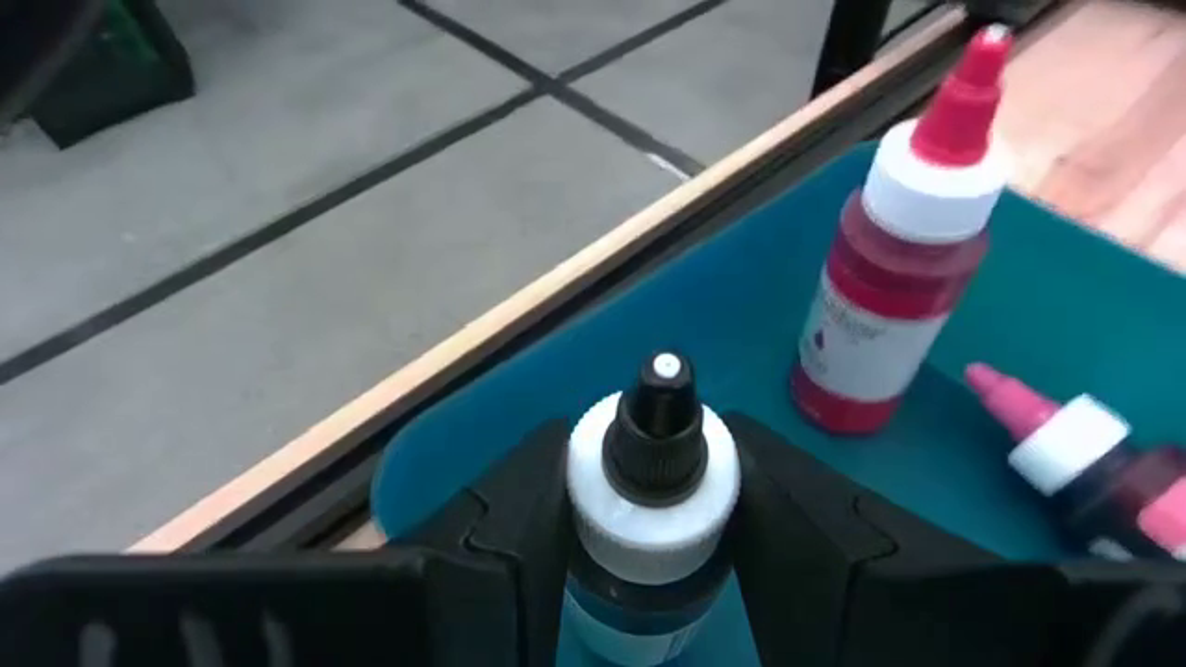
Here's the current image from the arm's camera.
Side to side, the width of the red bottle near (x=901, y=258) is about 34 mm.
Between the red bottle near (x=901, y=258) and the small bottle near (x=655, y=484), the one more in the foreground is the small bottle.
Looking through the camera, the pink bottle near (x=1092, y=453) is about 158 mm away.
